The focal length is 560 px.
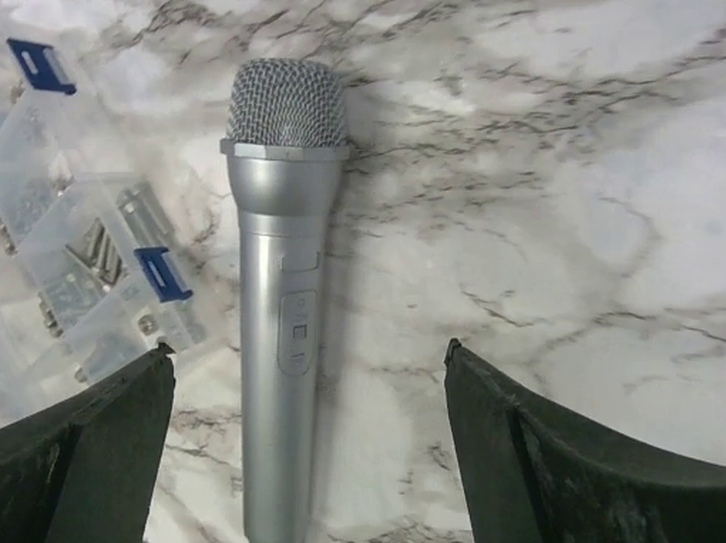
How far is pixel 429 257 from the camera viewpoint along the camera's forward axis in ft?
0.745

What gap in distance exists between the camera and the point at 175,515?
321 mm

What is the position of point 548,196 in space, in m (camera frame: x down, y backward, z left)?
(-0.027, -0.204, -0.066)

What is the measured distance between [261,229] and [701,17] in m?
0.158

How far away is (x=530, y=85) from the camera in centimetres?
20.1

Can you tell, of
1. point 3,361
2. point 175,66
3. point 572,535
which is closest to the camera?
point 572,535

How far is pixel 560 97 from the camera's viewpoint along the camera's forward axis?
197mm

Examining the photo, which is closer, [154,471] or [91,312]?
[154,471]

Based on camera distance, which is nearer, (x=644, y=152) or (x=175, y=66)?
(x=644, y=152)

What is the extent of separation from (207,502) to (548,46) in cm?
28.1

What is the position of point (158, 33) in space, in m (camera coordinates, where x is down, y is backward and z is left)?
(-0.115, -0.266, 0.099)

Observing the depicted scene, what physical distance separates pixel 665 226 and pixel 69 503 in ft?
0.617

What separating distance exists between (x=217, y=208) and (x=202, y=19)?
0.086 meters

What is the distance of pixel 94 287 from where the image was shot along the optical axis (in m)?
0.305

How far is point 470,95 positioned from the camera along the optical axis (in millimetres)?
210

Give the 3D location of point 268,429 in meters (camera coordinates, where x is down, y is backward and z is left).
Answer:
(0.069, -0.240, 0.041)

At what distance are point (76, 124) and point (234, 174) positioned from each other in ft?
0.459

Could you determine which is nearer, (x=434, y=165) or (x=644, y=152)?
(x=644, y=152)

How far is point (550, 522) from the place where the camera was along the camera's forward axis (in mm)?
82

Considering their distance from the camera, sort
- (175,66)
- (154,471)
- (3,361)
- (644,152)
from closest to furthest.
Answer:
(154,471), (644,152), (175,66), (3,361)

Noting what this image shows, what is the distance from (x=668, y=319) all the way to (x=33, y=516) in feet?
0.632

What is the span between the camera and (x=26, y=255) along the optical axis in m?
0.285

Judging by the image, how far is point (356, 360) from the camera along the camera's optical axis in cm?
24.9
